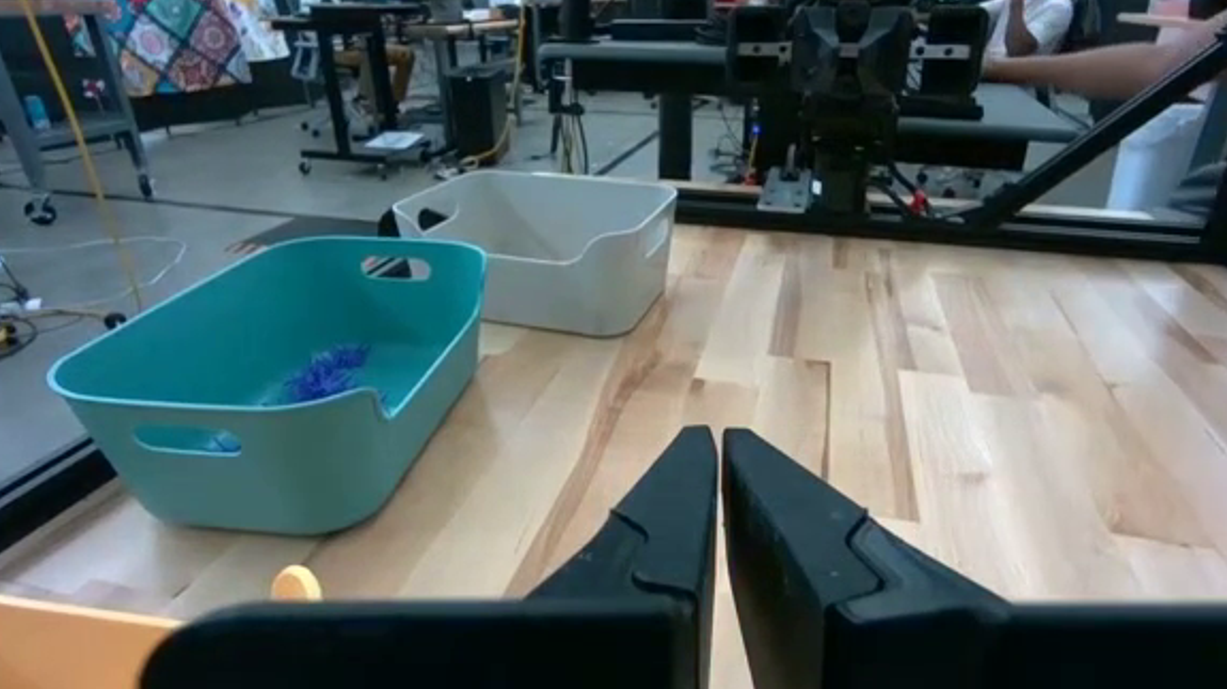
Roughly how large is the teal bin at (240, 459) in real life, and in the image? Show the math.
Physical size ≈ 20.2 cm
Edge pixels: (127, 485), (481, 292)
Size in pixels = √((481 − 127)² + (485 − 292)²) = 403 px
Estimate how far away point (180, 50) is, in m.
5.06
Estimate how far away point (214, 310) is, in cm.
38.7
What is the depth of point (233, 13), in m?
5.29
